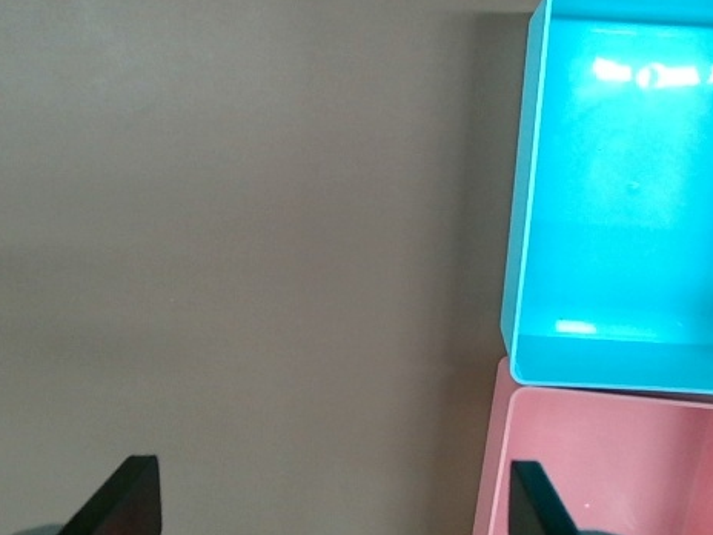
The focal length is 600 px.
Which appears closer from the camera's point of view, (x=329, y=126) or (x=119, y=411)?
(x=329, y=126)

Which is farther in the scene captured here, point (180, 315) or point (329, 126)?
point (180, 315)

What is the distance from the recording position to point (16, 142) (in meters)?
0.57

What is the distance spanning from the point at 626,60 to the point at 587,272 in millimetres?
197

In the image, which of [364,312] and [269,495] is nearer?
[364,312]

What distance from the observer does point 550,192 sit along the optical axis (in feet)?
1.80

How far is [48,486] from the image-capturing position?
2.106 ft

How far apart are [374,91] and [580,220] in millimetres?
228

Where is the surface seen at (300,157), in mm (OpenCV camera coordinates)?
(-52, -102, 554)

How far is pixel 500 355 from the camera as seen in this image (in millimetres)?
584

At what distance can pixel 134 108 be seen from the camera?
55.3cm

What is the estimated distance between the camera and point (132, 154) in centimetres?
56.2

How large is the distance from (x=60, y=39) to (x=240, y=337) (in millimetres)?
321

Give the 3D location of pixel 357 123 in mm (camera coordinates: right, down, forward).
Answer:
(1, -132, 545)

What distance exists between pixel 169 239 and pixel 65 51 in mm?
194

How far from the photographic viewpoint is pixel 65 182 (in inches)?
22.50

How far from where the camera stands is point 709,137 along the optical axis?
53.1 centimetres
